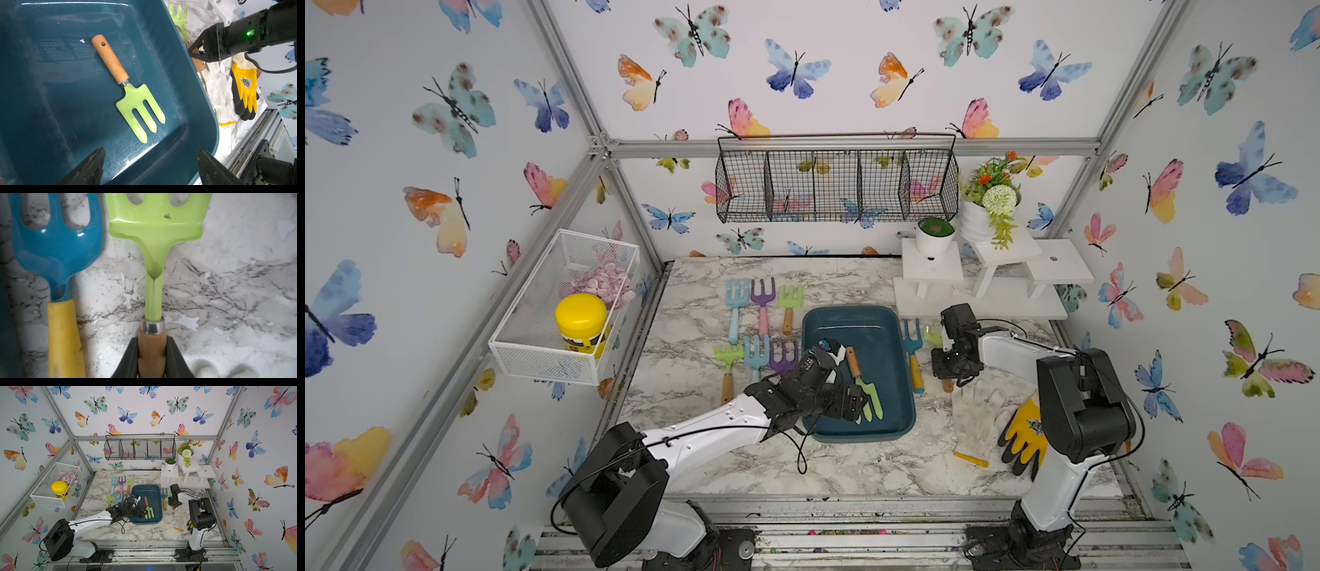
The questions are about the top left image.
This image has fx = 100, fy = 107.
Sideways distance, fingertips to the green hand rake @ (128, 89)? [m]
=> left by 0.04 meters
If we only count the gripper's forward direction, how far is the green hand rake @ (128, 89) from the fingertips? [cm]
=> 12 centimeters
